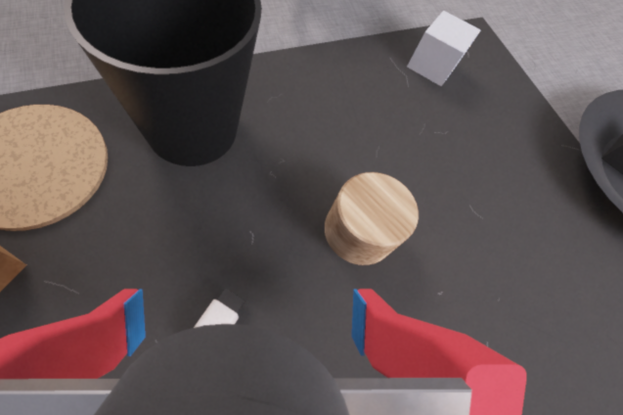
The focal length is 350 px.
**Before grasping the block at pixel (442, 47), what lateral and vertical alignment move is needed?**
Just 5.4 in right and 6.1 in up.

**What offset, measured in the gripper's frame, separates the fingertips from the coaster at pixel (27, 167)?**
5.5 in left, 2.7 in up and 2.6 in forward, gripper frame.

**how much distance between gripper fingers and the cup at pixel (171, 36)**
Around 6.8 in, I'd say.

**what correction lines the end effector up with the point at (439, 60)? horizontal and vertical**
I'd say 5.5 in right and 5.9 in up.

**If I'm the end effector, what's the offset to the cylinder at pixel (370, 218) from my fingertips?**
The cylinder at pixel (370, 218) is 2.5 in right, 1.6 in up and 1.2 in forward.

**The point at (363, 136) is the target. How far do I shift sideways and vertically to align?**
I'd say 3.1 in right and 3.6 in up.

